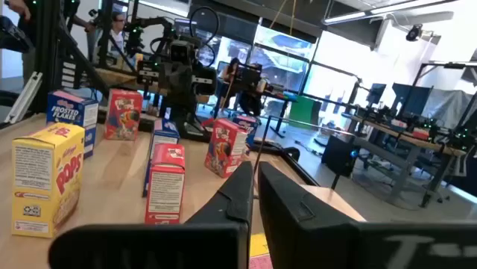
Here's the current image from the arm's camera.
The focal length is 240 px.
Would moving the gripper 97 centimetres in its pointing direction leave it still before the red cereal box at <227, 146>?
no
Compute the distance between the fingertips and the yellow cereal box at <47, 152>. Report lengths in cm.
25.9
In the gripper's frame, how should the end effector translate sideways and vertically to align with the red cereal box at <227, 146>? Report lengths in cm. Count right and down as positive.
(-3.5, 17.0)
